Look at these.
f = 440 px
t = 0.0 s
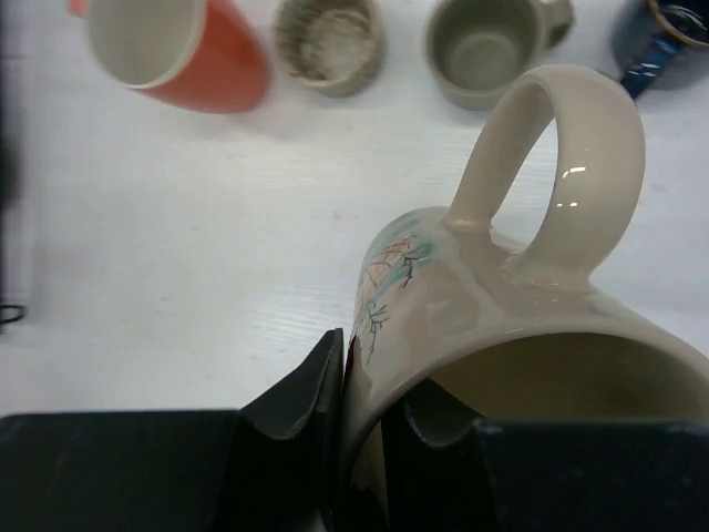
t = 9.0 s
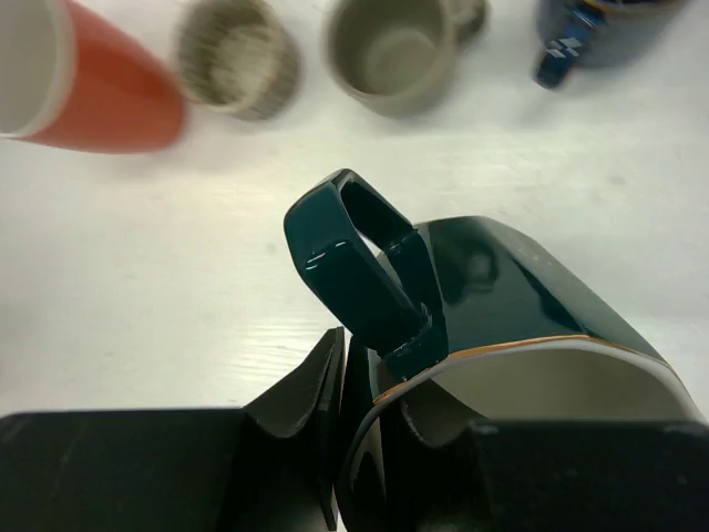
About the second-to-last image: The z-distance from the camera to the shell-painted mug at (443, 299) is 105 mm.
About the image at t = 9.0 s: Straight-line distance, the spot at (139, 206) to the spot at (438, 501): 338 mm.
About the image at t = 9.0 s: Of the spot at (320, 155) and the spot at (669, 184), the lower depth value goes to the spot at (669, 184).
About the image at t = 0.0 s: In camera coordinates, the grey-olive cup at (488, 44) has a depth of 282 mm.
